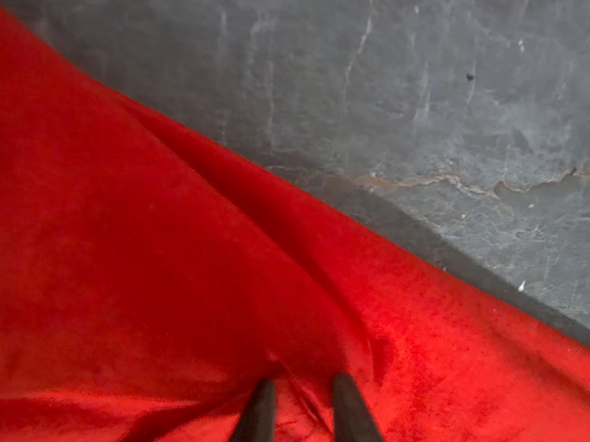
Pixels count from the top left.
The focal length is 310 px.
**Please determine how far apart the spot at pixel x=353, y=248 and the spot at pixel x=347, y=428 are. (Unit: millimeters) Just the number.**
45

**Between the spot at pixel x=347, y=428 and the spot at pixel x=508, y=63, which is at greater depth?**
spot at pixel x=508, y=63

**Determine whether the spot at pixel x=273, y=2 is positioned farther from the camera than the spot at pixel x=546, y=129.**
no

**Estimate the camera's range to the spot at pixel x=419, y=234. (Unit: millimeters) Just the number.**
106

